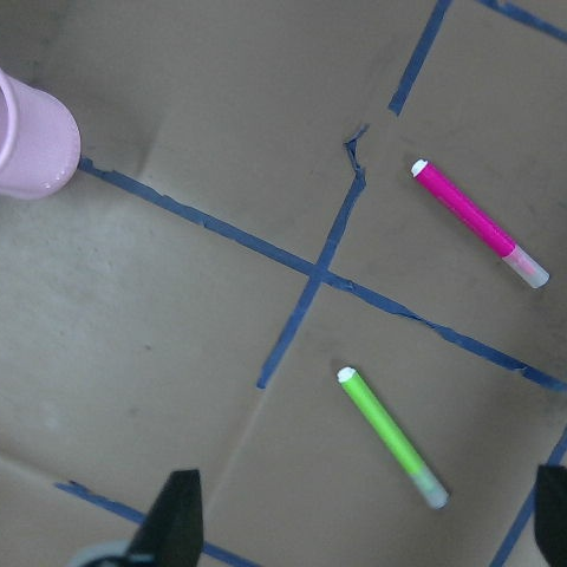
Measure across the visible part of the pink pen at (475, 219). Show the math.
Real size ~ 13.5 cm
Opposite edges: (415, 163), (544, 283)
Size in pixels = sqrt((544 - 415)**2 + (283 - 163)**2) = 176 px
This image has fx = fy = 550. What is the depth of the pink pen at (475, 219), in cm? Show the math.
Depth = focal length * real size / size in pixels = 550 * 13.5 / 176 = 42.2 cm
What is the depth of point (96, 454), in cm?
43.2
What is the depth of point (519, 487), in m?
0.44
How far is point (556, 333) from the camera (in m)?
0.43
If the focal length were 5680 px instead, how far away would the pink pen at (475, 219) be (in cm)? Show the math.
Depth = focal length * real size / size in pixels = 5680 * 13.5 / 176 = 435.7 cm
